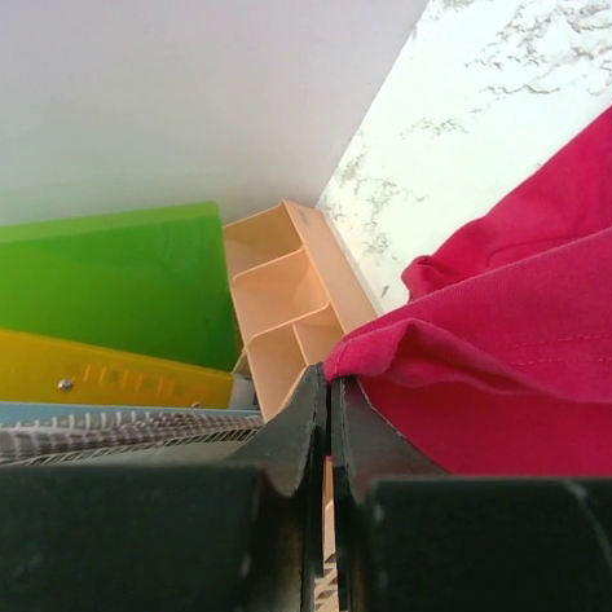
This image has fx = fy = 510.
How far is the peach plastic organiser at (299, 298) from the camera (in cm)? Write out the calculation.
Actual size: about 10.7 cm
Edges: (239, 326), (355, 277)
Size in pixels = sqrt((355 - 239)^2 + (326 - 277)^2) = 126 px
Distance from the camera = focal length * actual size / size in pixels = 510 * 10.7 / 126 = 43.3 cm
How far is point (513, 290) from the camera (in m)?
0.167
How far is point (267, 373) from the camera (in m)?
0.382
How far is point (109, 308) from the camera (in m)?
0.429
